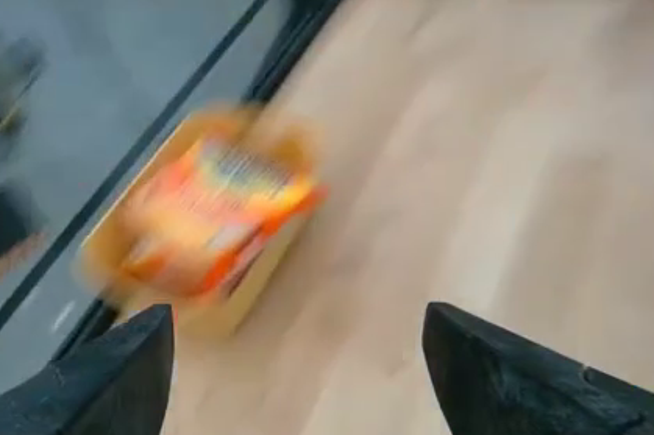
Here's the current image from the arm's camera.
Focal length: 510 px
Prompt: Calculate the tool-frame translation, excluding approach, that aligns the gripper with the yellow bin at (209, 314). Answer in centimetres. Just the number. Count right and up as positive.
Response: -4.8, -12.9

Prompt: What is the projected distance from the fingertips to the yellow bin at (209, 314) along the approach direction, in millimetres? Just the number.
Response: 257

